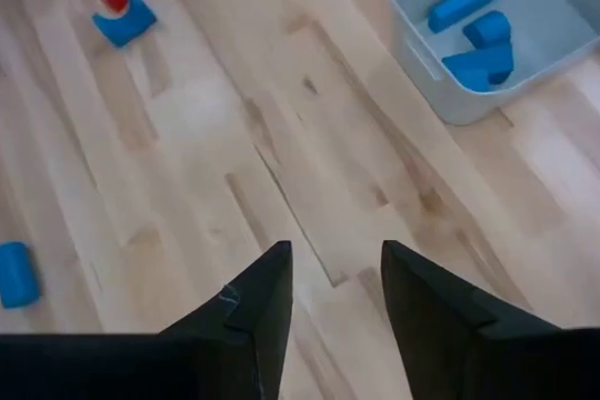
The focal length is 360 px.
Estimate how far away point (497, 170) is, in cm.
34.5
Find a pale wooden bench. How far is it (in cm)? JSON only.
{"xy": [236, 167], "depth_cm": 38.0}
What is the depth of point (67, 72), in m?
0.44
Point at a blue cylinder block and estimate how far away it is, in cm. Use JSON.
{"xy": [16, 273], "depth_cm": 35.7}
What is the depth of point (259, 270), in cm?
8.2
